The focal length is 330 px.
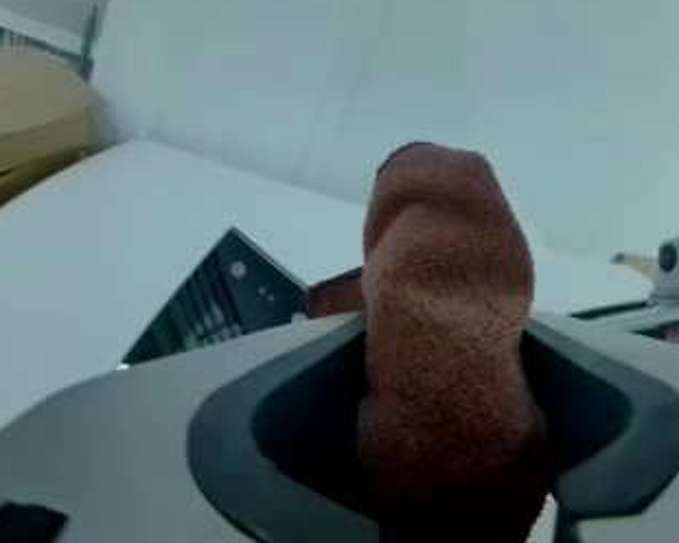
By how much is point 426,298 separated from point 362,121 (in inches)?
18.84

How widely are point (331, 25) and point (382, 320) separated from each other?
0.476m

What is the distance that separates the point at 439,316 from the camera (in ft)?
0.270

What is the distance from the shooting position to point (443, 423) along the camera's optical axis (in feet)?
0.273

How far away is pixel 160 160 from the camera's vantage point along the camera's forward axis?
0.445 m

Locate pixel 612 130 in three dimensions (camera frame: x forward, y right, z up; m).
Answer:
(0.552, 0.637, 0.298)

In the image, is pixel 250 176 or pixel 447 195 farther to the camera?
pixel 250 176

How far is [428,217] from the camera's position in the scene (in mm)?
86

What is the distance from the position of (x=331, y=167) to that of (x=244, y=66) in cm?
21.1

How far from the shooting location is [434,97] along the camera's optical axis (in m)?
0.475

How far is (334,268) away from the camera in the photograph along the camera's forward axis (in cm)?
42.1

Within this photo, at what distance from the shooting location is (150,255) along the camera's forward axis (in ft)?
1.074

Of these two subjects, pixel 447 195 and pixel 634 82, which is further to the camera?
pixel 634 82

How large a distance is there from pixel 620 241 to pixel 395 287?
3.724ft

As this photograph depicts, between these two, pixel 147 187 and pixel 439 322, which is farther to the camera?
pixel 147 187

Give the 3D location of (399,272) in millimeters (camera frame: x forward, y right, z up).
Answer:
(86, 15, -1)

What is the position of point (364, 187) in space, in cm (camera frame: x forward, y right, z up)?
(56.8, 4.1, 14.4)

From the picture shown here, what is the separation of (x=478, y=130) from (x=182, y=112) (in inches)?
19.44

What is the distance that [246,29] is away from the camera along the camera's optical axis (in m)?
0.389

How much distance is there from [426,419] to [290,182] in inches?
20.18

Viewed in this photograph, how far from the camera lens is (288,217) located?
466 mm
